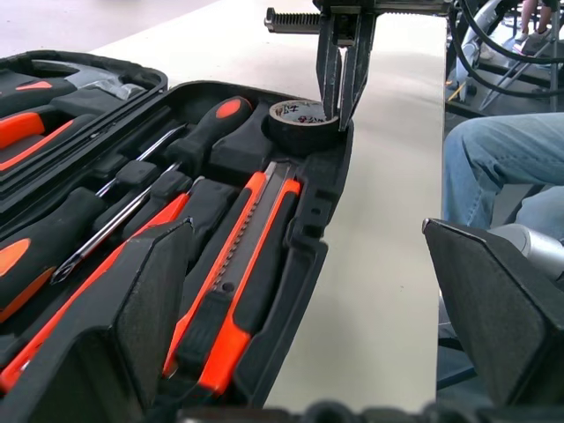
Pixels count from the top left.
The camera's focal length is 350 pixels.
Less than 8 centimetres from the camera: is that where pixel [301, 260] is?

no

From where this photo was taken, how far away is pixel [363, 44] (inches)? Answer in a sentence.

The distance between the lens and pixel [363, 44] is 8.5 inches.

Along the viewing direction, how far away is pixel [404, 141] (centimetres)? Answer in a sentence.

Along the camera's viewing axis, pixel [404, 141] is 29.1 centimetres out.

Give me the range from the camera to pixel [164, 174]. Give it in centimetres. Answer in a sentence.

The range from the camera to pixel [164, 174] is 19.8 centimetres.

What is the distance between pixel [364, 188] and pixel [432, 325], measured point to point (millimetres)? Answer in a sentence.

Measured in 3D, the distance from pixel [364, 188] to pixel [432, 325] is 104 millimetres.

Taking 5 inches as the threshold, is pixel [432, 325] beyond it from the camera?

yes

